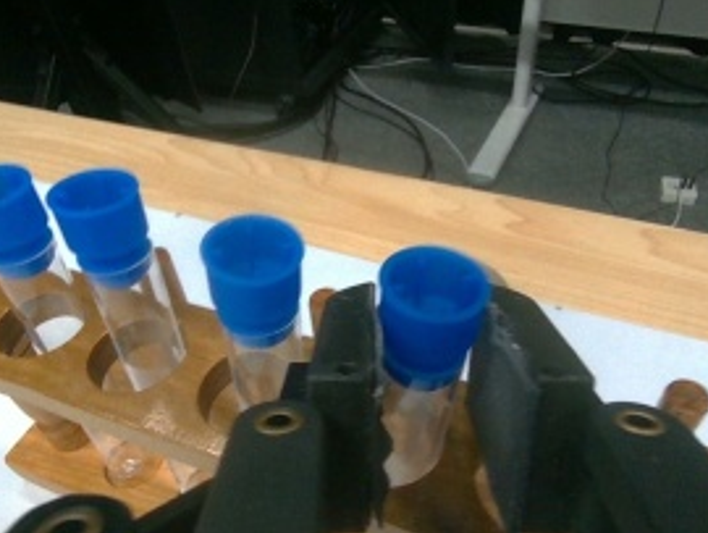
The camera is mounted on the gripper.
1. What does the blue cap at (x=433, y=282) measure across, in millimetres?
13mm
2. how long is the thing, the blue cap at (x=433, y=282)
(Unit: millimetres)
19mm
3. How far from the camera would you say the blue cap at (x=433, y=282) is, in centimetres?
7.6cm
